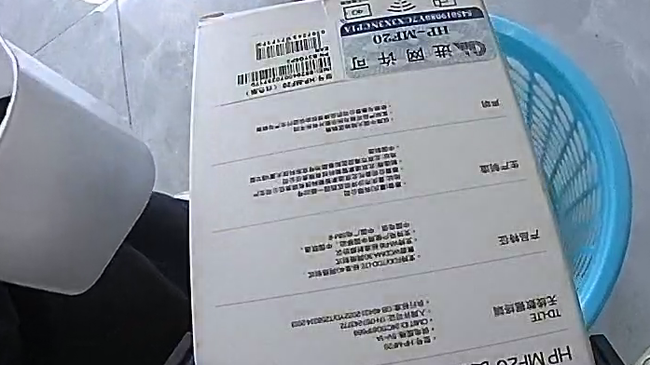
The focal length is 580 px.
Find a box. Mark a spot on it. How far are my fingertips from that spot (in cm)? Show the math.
Where the fingertips would meet: at (399, 356), depth: about 12.9 cm
Box: at (385, 313), depth: about 10.9 cm
Ahead = object depth - fingertip depth = 10.9 - 12.9 = -2.0 cm
Right of the fingertips: about -0.3 cm
Down from the fingertips: about -1.4 cm
Distance = sqrt(ahead^2 + right^2 + down^2) = sqrt((-2.0)^2 + (-0.3)^2 + (-1.4)^2) = 2.5 cm
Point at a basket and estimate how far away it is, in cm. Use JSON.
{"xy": [592, 153], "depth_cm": 37.0}
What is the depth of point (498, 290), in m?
0.110
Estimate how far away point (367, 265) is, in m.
0.113
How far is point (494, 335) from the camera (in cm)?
10.6
